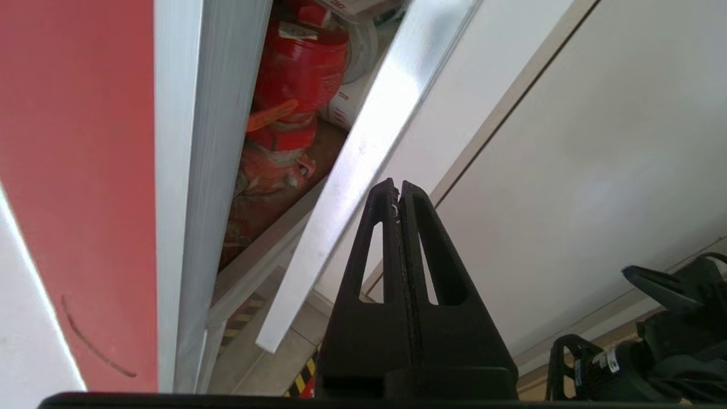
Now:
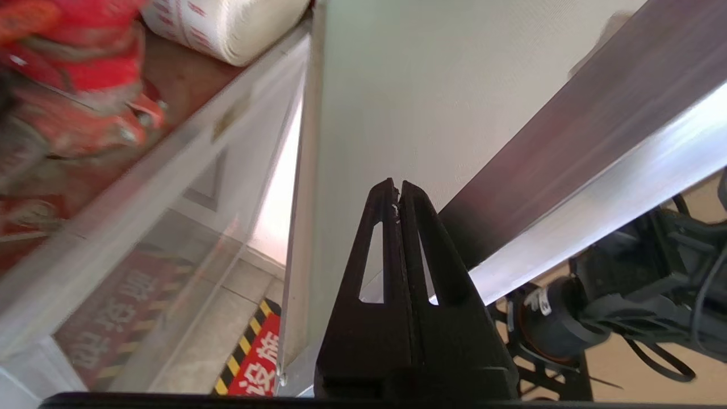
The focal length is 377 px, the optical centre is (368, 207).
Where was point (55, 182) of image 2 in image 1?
[245, 210]
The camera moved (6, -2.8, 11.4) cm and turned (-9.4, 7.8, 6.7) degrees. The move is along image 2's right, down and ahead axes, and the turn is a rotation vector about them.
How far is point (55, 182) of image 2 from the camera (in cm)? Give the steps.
In image 1: (245, 210)
Lens distortion: small
Corrected for the turn = (245, 210) rotated by (9.4, -7.8, -6.7) degrees = (181, 165)
Shift in x = 181 - 55 = 126 px
Pixels from centre = 181 - 368 = -187 px
Depth = (focal length · move right - pixels from centre · move ahead) / shift = (377 · 6 - (-187) · 11.4) / 126 = (2262 - (-2131.8)) / 126 = 4393.8 / 126 = 34.9 cm
